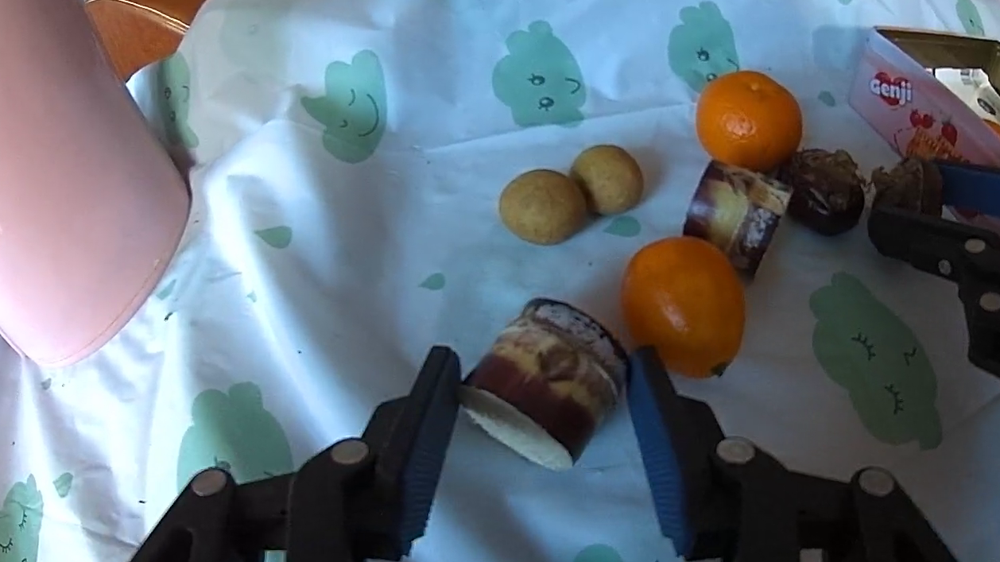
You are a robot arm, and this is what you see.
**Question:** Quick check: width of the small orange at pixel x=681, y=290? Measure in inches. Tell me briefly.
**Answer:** The small orange at pixel x=681, y=290 has a width of 1.3 in.

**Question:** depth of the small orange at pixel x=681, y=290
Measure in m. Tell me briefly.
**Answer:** The small orange at pixel x=681, y=290 has a depth from the camera of 0.121 m.

